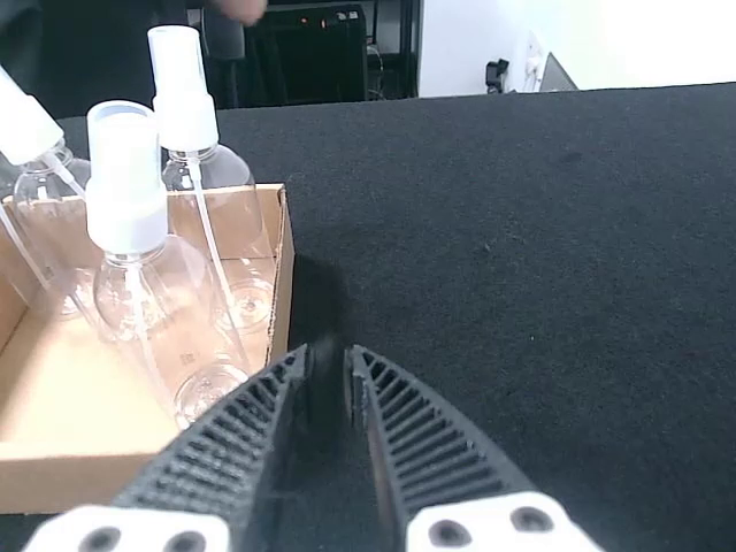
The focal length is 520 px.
- Pixel (666, 48) is how far from the camera?
[A] 78 cm
[B] 163 cm
- A
- What's the depth to pixel (636, 516)?
[A] 20 cm
[B] 5 cm
[C] 10 cm
[D] 40 cm
- A
- Which is farther out, pixel (405, 243) or pixel (106, 132)?
[A] pixel (405, 243)
[B] pixel (106, 132)
- A
- Is pixel (620, 526) farther from the camera than pixel (267, 192), or is it the other way around?
[A] pixel (620, 526)
[B] pixel (267, 192)
- B
- Camera-to-pixel (197, 108) range?
[A] 19 cm
[B] 11 cm
- A
